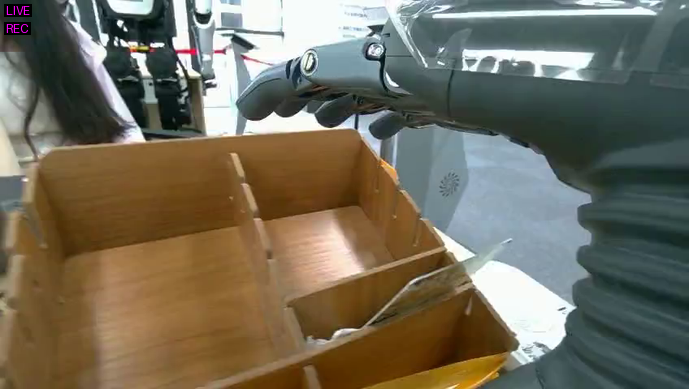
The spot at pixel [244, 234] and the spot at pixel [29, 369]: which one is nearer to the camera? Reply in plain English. The spot at pixel [29, 369] is nearer the lens.
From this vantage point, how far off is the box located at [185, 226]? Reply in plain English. Roughly 8.9 in.
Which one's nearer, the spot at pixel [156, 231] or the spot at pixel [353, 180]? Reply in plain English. The spot at pixel [156, 231] sits closer.
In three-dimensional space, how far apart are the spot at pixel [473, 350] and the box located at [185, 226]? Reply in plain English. The distance is about 7.4 in.
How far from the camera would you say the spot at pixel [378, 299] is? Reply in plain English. Somewhere near 7.3 in.
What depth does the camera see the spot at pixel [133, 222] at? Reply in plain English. Its depth is about 8.3 in.
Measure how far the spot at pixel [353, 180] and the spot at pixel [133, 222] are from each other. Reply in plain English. Estimated: 5.9 in.
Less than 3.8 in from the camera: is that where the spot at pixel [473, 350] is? no
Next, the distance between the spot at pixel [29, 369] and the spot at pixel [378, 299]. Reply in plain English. It's about 5.9 in.
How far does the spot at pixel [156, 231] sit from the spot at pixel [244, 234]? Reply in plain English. It's about 2.2 in.
